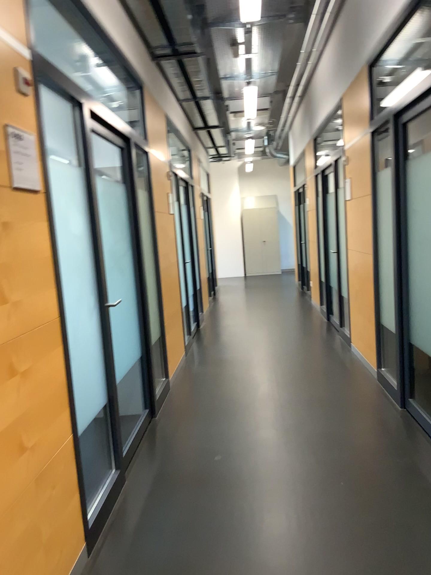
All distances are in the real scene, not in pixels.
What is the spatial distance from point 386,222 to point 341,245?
5.18 ft

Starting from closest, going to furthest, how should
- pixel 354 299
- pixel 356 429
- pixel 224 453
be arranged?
pixel 224 453
pixel 356 429
pixel 354 299

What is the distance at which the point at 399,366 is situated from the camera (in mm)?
3332

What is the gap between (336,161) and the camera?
4.85 metres

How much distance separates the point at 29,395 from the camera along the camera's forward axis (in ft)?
5.45

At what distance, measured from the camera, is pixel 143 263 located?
403cm

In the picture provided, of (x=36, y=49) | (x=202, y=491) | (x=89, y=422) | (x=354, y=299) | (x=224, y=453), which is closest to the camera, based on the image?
(x=36, y=49)

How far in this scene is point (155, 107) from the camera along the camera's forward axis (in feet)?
14.9

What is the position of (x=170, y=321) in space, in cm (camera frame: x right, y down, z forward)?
(-42, 32, 435)

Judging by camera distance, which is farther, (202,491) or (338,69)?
(338,69)

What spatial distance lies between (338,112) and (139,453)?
138 inches

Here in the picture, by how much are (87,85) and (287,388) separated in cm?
304

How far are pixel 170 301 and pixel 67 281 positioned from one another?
7.32 feet

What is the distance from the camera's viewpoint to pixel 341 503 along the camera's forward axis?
2.34m

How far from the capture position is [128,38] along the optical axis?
377 centimetres

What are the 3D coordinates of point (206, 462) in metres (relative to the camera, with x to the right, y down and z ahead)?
(-0.06, 1.05, 2.85)

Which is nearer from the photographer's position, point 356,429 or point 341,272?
point 356,429

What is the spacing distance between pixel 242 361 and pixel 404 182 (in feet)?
8.01

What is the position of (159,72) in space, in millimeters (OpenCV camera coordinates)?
(-581, -2179, 4879)

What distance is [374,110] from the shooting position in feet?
10.9

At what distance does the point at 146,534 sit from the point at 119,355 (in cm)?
123

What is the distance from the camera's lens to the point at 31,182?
1.78 m

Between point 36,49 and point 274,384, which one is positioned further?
point 274,384
